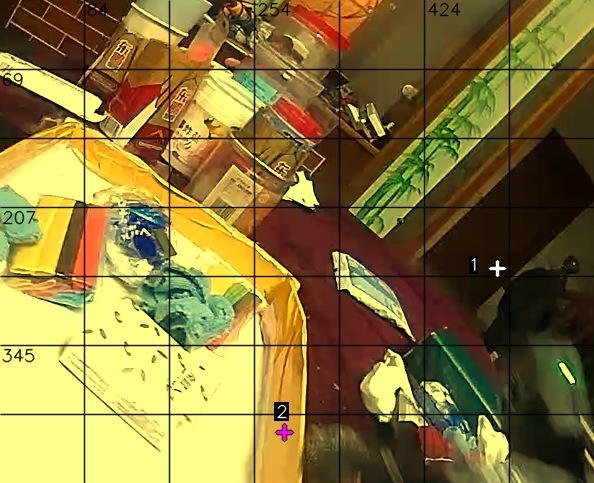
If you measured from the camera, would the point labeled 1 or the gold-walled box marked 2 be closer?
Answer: gold-walled box marked 2
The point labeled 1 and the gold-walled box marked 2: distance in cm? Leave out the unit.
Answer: 509.6
